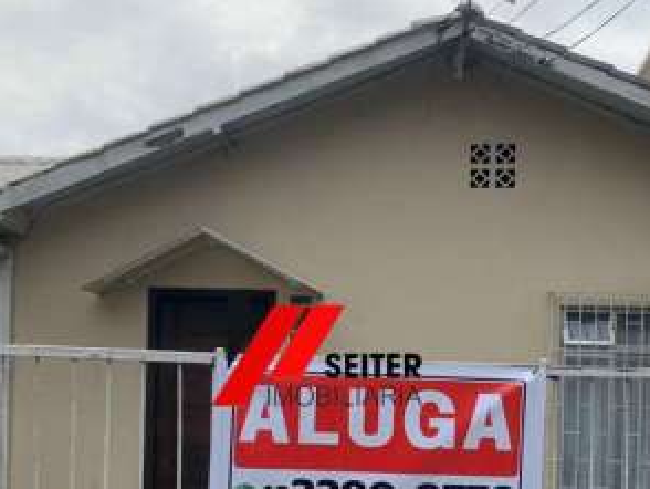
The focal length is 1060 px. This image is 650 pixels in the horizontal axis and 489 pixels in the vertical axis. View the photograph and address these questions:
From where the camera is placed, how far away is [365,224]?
28.6ft

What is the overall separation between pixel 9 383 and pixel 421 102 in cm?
400

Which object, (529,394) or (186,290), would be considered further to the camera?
(186,290)

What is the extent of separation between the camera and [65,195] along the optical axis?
8371mm

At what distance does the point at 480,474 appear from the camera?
4.02 m

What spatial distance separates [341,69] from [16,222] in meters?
2.80

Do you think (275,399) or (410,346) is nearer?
(275,399)

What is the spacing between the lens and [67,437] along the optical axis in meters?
8.44

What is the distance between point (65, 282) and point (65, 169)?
107 cm

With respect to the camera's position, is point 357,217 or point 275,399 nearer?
point 275,399

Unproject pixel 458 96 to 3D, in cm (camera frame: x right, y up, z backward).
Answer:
(108, 119, -877)

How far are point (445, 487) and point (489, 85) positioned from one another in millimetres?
5311

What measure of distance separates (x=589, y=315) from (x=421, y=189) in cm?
172

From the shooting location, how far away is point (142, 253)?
865cm

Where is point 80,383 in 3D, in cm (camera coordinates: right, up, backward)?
(-202, -115, -870)

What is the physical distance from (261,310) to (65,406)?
1777 millimetres

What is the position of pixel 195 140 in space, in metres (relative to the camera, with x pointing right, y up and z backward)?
(-1.01, 0.81, -8.44)

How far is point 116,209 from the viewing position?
8.72 meters

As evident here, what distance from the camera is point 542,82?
8.70 meters

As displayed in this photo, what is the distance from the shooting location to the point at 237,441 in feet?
13.1

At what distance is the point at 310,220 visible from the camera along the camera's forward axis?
8.72 meters
